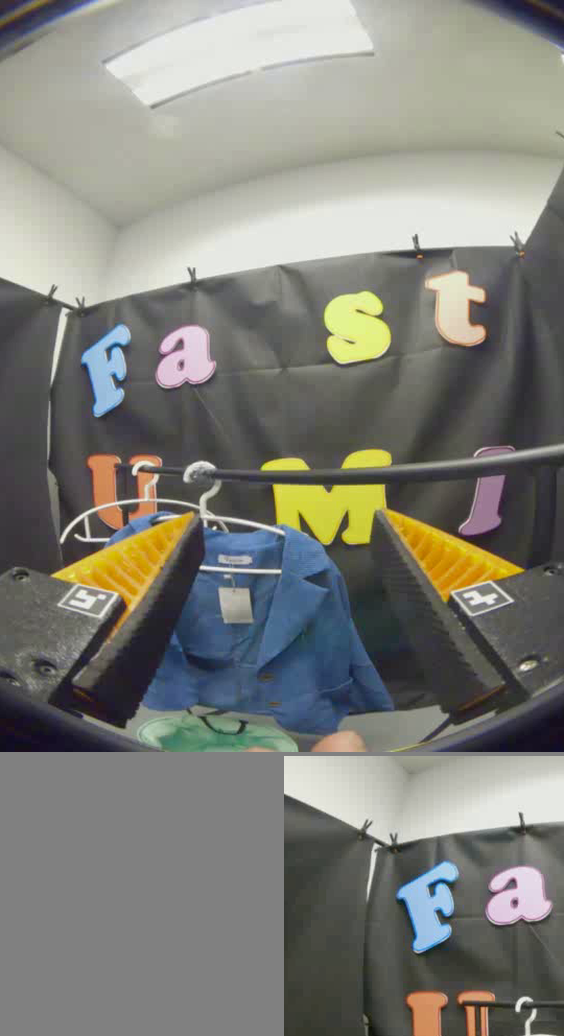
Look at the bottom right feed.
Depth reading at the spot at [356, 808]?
The spot at [356, 808] sits about 1952 mm away.
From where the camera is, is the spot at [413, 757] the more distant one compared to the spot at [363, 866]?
yes
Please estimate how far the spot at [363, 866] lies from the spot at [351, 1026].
roughly 633 mm
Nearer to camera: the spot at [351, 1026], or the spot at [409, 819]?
The spot at [351, 1026], it seems.
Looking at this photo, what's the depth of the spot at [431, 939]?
Close to 994 mm.
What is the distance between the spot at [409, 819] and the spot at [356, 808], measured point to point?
It's about 395 mm.
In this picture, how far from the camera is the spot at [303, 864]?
I'd say 936 mm.
